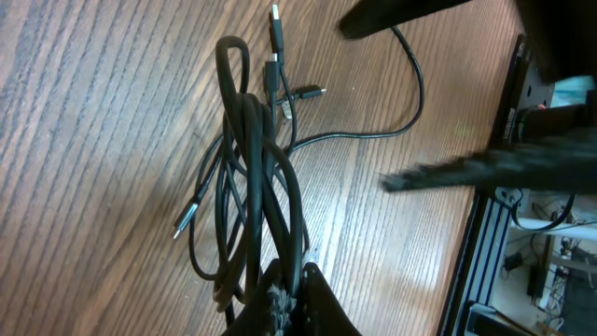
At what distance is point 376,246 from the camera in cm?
32.6

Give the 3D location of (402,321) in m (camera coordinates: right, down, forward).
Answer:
(0.118, 0.175, 0.345)

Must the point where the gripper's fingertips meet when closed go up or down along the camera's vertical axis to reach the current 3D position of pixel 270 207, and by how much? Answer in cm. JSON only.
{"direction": "up", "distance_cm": 2.2}

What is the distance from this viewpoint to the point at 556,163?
0.087 metres

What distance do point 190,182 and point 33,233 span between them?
10.4 cm

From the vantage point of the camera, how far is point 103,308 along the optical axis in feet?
0.708

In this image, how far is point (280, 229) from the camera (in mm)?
88

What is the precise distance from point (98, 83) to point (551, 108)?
18.63 inches

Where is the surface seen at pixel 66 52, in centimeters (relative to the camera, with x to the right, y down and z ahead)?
(-15.9, -7.9, 20.5)

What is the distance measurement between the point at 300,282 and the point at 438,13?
0.397 meters

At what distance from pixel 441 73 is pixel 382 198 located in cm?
17.5

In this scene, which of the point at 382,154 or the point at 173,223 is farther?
the point at 382,154

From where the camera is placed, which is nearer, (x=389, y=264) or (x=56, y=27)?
(x=56, y=27)

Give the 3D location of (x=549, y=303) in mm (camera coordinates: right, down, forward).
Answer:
(1670, 901, 2000)

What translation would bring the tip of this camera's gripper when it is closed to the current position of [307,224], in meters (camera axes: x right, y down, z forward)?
(0.009, 0.019, 0.193)

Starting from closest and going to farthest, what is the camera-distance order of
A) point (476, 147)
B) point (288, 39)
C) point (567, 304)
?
point (288, 39) → point (476, 147) → point (567, 304)

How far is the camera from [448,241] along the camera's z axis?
376 millimetres

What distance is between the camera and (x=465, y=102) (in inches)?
15.27

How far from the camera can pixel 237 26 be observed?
0.256 m

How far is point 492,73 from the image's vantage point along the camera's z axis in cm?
41.2

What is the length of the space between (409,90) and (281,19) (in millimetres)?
164

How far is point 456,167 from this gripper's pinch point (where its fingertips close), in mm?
66

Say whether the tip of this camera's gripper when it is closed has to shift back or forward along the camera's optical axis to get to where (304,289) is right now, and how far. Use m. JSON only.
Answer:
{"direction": "back", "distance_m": 0.020}

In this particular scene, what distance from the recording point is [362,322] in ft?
1.047

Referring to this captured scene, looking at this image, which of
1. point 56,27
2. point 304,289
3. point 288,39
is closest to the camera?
point 304,289

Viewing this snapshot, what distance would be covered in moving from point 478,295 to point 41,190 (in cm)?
45.2
